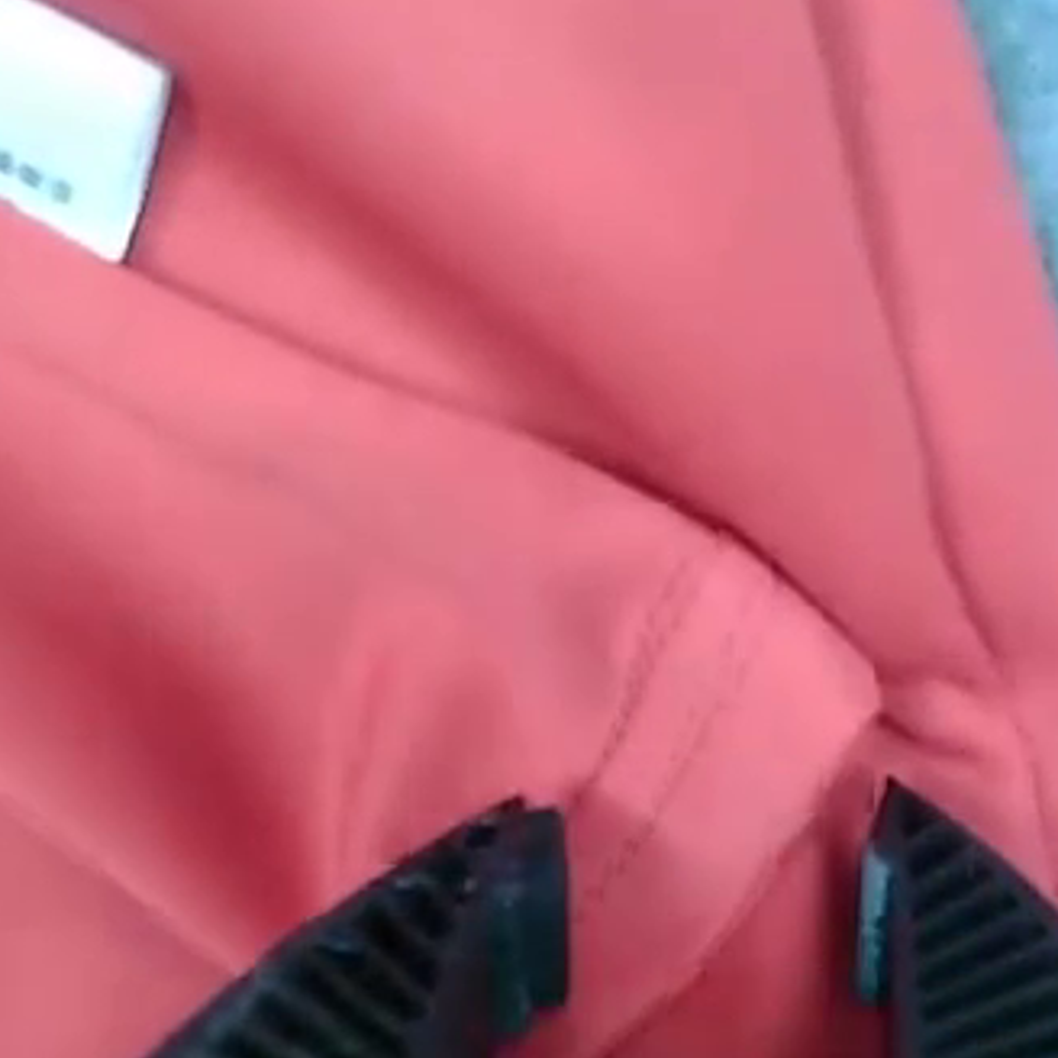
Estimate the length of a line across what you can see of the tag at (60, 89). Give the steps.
Real span ≈ 1.7 cm
Endpoints: (4, 202), (92, 26)
Span in the image = sqrt((92 - 4)^2 + (202 - 26)^2) = 197 px
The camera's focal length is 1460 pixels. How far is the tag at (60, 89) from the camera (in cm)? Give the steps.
Distance = focal length * real span / span in the image = 1460 * 1.7 / 197 = 12.6 cm
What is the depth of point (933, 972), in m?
0.106
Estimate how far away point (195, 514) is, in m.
0.132
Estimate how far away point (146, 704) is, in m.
0.137
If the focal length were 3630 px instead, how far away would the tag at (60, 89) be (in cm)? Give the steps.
Distance = focal length * real span / span in the image = 3630 * 1.7 / 197 = 31.3 cm
